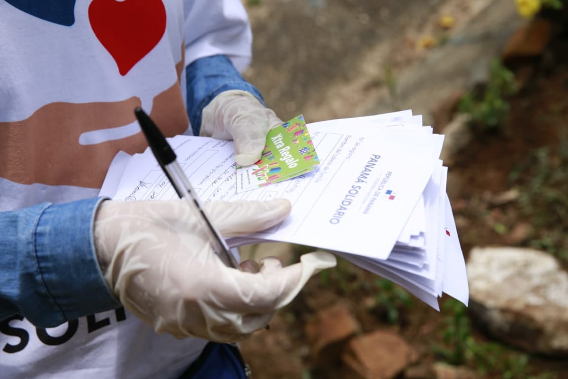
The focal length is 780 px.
the denim jacket sleeve at (212, 85) observed depth: 710 mm
camera range to the green gift card at (280, 157): 597 mm
the latex glove at (190, 267) breadth: 91 mm
distance from the black ballpoint pen at (181, 184) to the green gift card at (280, 157): 108 mm
gripper opening for the black ballpoint pen: 11 mm
sensor-to-black ballpoint pen distance: 513 mm
